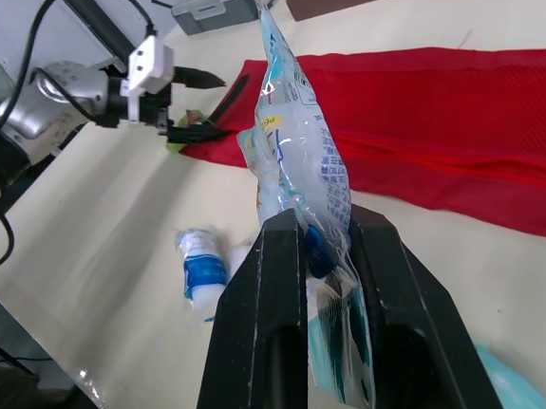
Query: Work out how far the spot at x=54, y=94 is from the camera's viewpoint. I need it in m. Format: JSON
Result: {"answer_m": 0.379}
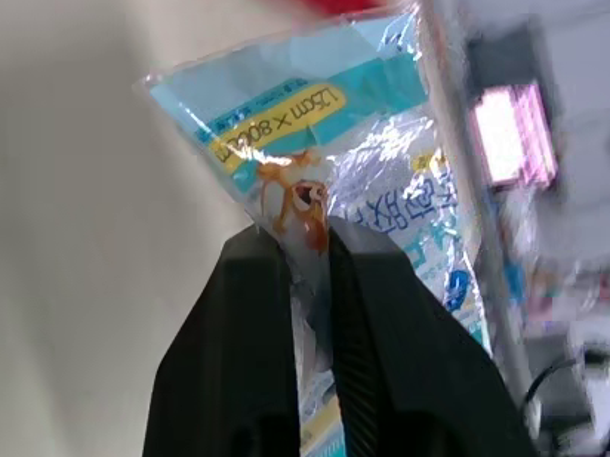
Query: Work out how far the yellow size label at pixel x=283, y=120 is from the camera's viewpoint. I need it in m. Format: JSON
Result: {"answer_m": 0.096}
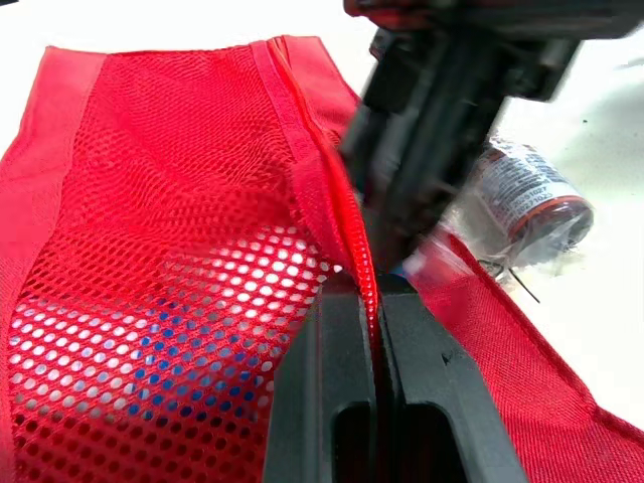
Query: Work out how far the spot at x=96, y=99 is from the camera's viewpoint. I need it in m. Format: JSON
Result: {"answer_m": 0.199}
